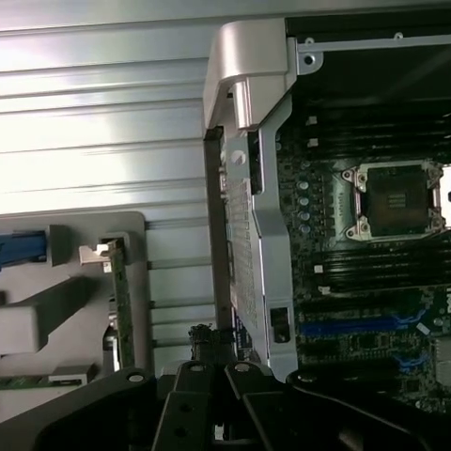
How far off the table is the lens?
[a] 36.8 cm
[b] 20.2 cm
a
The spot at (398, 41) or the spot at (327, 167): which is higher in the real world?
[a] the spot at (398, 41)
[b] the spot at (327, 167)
a
